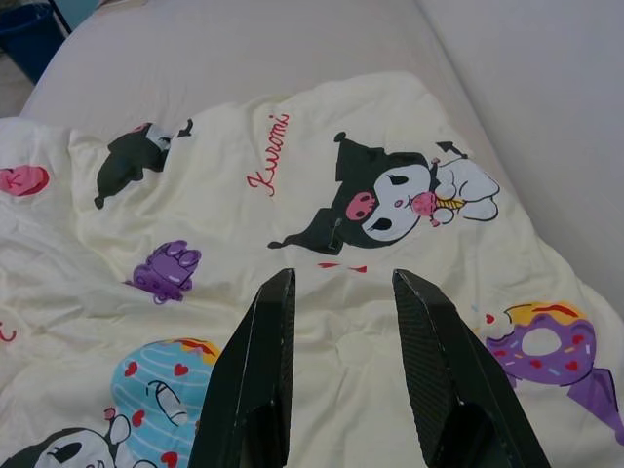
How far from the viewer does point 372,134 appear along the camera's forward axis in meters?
0.570

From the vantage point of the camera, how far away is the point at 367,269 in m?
0.443

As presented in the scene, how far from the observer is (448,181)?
1.513 ft

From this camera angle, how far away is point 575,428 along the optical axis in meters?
0.291

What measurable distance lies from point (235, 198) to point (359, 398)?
308 mm

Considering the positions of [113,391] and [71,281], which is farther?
[71,281]

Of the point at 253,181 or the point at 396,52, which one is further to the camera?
the point at 396,52

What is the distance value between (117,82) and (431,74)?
0.644m

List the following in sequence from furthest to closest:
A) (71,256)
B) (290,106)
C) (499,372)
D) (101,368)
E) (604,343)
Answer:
1. (290,106)
2. (71,256)
3. (101,368)
4. (604,343)
5. (499,372)

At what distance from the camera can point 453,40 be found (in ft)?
2.585

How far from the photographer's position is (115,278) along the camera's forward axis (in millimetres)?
491

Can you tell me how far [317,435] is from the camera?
13.81 inches

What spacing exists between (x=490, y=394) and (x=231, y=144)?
58.0 cm

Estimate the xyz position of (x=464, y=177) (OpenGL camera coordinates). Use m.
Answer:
(0.176, 0.061, -0.458)

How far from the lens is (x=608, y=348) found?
32.7 cm

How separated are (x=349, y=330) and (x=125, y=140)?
46.0 centimetres

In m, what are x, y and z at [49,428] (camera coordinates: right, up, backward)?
(-0.244, -0.184, -0.382)

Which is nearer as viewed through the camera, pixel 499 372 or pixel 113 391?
pixel 499 372

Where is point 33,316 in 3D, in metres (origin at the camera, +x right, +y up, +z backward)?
(-0.323, -0.099, -0.475)

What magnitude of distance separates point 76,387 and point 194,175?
12.13 inches

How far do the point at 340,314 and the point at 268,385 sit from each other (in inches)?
14.14

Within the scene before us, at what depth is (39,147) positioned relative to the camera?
64.2cm

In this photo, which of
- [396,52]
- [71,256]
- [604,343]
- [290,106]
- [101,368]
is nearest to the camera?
[604,343]
